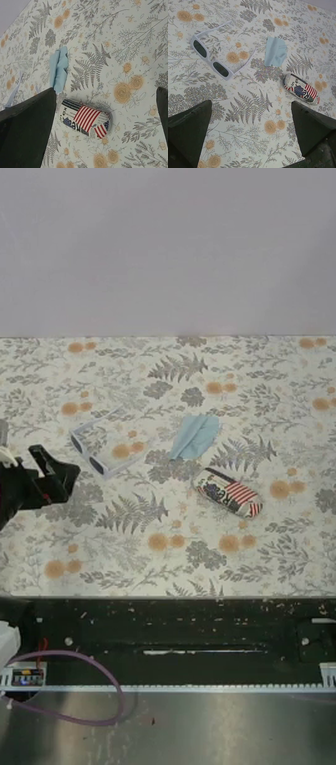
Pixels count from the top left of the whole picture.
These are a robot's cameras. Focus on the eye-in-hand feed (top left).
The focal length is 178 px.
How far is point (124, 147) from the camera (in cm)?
37.0
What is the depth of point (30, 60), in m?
0.626
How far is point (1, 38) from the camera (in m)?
0.793
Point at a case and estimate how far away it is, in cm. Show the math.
Location: (86, 118)
Opposite edges: (79, 132), (88, 106)
Size in the image = sqrt((88 - 79)^2 + (132 - 106)^2) = 28 px
Actual size ≈ 6.1 cm
Distance = focal length * actual size / size in the image = 178 * 6.1 / 28 = 38.8 cm
